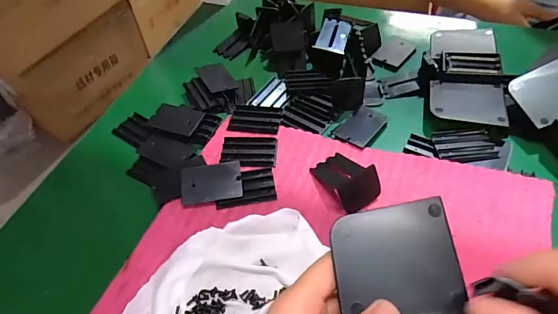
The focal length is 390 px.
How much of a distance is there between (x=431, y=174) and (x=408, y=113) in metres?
0.087

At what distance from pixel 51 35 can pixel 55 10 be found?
7.3 centimetres

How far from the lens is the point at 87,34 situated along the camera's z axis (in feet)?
4.162

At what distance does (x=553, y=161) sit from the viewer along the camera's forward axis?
1.183ft

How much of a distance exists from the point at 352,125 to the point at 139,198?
24.0 cm

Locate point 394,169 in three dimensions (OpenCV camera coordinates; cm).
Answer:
(10.7, 1.1, 36.1)

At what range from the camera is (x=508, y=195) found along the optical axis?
1.082 ft

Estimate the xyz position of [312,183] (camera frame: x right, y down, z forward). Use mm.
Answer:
(31, 24, 357)

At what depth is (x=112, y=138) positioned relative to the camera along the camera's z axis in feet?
1.385

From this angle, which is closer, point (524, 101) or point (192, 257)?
point (192, 257)

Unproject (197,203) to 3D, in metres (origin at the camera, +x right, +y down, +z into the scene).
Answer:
(-0.073, 0.042, 0.349)

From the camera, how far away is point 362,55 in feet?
1.301

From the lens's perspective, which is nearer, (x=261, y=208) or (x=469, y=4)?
(x=261, y=208)

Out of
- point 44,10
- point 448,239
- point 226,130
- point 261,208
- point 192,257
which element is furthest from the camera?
point 44,10

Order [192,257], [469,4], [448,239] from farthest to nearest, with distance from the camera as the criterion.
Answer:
[469,4]
[192,257]
[448,239]

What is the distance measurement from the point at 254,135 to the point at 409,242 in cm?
21.4

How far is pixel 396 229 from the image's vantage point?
0.745 feet

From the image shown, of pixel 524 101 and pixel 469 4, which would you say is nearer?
pixel 524 101

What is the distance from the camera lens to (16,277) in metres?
0.323

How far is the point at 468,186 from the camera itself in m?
0.339

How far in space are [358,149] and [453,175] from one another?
8.8 cm

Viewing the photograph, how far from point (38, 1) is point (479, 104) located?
1.095 meters

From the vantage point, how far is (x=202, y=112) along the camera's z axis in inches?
16.60
